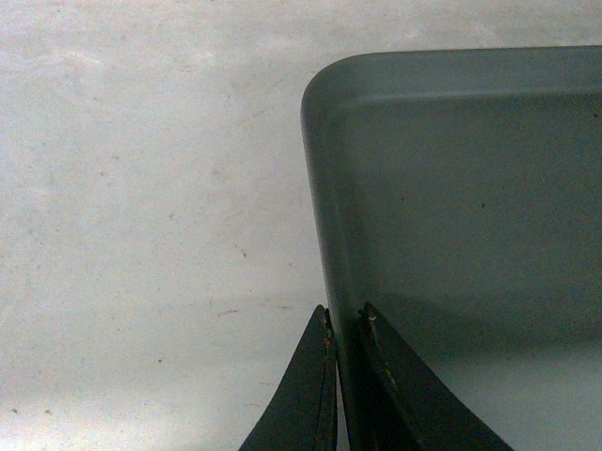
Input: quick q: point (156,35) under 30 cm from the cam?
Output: Yes.
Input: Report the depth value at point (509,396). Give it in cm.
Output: About 9.5 cm.
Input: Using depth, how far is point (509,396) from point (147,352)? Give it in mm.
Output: Approximately 95 mm.
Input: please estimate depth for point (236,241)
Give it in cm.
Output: Estimated at 11.9 cm.
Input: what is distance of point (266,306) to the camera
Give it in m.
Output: Looks like 0.107 m.
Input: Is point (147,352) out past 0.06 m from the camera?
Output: Yes.
